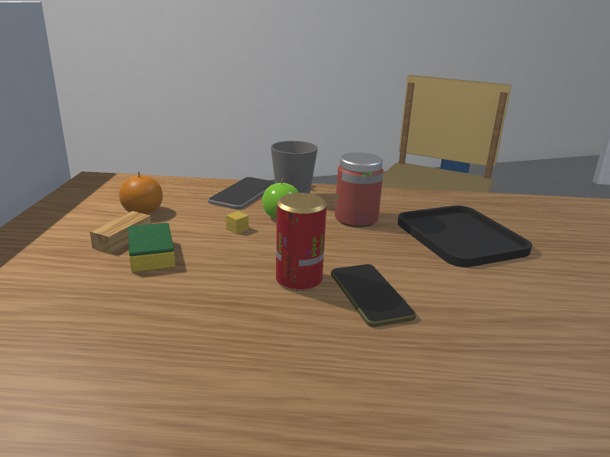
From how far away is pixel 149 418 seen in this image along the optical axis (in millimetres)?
479

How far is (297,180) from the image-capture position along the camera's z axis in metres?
0.949

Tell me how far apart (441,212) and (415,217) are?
5.5 centimetres

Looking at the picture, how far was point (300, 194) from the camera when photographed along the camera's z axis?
0.690 metres

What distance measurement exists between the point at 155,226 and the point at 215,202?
0.187 m

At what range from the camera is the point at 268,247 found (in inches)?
31.98

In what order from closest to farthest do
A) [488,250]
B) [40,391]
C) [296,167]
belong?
1. [40,391]
2. [488,250]
3. [296,167]

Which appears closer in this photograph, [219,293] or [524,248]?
[219,293]

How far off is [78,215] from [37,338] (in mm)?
361

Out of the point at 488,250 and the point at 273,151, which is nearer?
the point at 488,250

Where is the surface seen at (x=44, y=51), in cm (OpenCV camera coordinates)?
(-51.6, -35.1, 100.4)

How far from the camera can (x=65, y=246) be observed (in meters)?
0.790

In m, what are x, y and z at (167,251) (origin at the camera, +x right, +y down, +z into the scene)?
(-0.197, 0.033, 0.726)

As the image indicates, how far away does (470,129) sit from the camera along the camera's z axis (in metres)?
2.137

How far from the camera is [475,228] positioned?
90.2cm

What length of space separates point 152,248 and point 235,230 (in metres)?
0.164

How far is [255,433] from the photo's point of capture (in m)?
0.468

